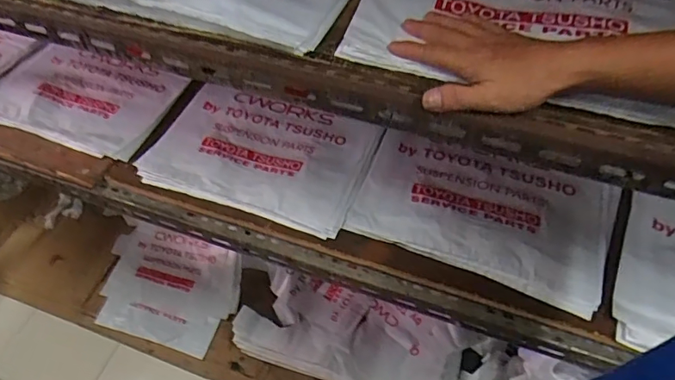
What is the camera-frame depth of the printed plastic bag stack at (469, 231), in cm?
74.4
